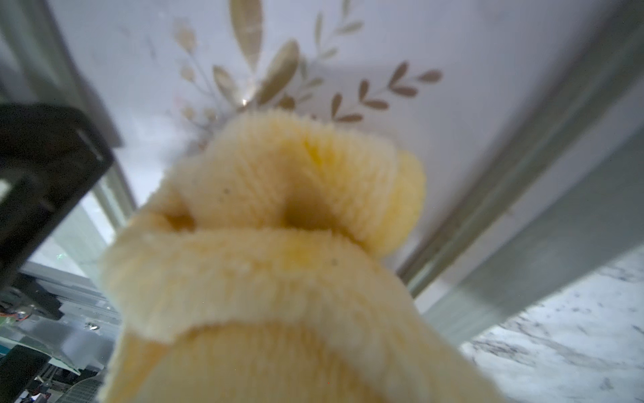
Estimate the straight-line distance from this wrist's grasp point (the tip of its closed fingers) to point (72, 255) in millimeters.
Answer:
157

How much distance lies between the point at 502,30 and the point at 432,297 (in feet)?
0.316

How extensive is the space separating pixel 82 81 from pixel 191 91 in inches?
1.35

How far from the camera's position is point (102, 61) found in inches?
2.39

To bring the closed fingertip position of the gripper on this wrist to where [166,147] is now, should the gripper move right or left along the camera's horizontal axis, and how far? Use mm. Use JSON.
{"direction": "left", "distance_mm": 50}

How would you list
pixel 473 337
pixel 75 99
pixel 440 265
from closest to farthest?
pixel 75 99 → pixel 440 265 → pixel 473 337

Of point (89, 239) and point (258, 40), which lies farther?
point (89, 239)

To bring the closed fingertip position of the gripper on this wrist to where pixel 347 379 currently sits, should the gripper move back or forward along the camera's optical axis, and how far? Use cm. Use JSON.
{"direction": "back", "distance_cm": 4.6}

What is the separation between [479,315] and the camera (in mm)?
105

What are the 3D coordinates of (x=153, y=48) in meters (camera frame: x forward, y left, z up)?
(0.057, 0.040, 0.035)

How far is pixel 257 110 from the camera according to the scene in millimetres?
62

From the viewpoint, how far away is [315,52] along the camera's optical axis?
0.052m

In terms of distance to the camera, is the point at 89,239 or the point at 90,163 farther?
the point at 89,239

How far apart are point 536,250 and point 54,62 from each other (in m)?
0.156

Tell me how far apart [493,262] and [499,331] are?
0.052 m

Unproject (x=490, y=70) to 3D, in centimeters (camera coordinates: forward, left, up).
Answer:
(4.8, -3.8, 2.5)

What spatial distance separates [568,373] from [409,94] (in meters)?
0.174

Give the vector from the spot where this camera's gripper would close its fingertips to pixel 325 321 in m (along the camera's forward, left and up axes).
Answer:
(-0.045, -0.002, 0.025)

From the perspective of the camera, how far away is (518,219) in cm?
7.0

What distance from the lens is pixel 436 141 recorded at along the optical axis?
2.35 inches

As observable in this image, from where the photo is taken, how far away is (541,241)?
2.89 inches

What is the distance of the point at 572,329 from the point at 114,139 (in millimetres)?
195

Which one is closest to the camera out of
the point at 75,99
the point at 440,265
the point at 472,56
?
the point at 472,56

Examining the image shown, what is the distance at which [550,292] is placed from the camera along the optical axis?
87 millimetres

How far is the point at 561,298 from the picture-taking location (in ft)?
0.287

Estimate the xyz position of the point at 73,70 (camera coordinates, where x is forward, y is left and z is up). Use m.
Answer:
(0.063, 0.068, 0.033)

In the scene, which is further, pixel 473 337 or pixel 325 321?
pixel 473 337
